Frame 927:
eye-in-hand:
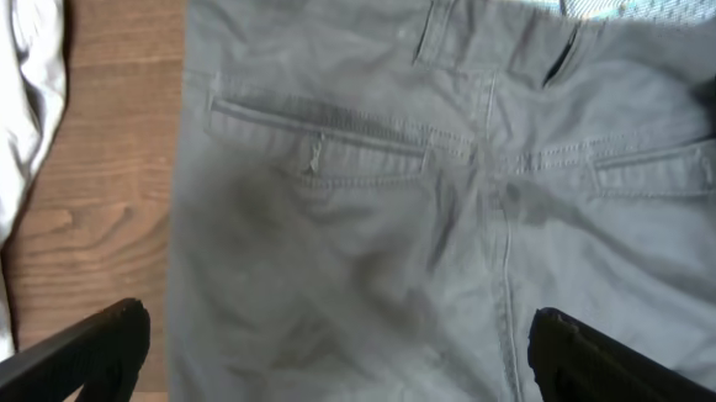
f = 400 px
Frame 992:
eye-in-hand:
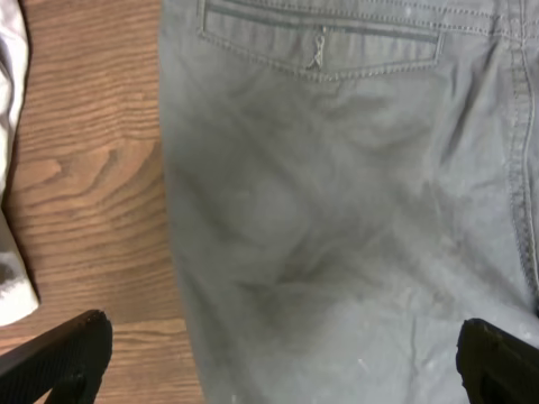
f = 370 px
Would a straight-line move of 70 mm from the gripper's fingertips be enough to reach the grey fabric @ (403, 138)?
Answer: no
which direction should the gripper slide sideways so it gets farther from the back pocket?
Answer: left
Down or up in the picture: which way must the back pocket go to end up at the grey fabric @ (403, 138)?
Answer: down
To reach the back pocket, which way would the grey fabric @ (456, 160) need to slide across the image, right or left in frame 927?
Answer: right
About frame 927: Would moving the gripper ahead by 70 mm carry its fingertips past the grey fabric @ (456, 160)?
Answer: no
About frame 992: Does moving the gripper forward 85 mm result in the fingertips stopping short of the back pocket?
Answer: yes
